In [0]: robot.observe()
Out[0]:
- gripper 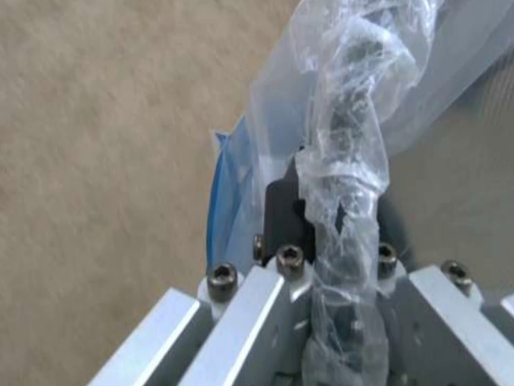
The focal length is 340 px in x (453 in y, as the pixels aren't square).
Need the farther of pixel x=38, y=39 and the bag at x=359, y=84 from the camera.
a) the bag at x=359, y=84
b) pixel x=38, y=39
b) pixel x=38, y=39
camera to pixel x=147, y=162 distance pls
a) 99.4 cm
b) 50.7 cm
b) 50.7 cm
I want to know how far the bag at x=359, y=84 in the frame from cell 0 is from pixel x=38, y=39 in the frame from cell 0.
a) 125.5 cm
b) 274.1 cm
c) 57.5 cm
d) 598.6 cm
c) 57.5 cm
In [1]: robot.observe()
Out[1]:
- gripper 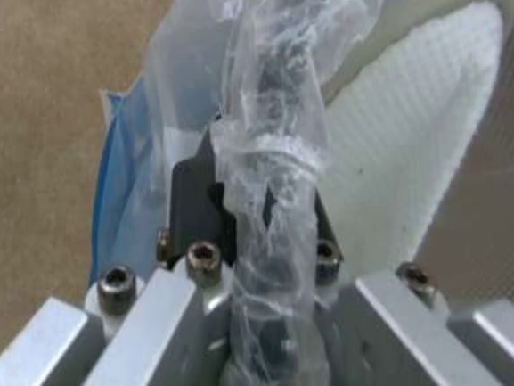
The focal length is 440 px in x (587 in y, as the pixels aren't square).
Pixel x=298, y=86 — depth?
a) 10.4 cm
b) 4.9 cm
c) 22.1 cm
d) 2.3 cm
a) 10.4 cm
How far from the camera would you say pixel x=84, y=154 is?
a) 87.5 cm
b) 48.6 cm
b) 48.6 cm
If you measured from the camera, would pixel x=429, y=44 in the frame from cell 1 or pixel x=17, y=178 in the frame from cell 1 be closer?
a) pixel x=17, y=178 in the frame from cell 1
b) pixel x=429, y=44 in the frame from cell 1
b) pixel x=429, y=44 in the frame from cell 1
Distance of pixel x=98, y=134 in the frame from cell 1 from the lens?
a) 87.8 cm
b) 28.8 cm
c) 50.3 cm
c) 50.3 cm
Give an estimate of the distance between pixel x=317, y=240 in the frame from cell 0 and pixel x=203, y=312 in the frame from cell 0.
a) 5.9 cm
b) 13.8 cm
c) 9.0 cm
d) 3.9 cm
d) 3.9 cm
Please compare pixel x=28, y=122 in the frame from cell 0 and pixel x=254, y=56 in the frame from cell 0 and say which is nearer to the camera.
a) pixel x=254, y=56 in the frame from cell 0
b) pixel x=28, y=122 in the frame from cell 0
b) pixel x=28, y=122 in the frame from cell 0
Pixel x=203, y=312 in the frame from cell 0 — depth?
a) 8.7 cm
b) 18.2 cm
a) 8.7 cm
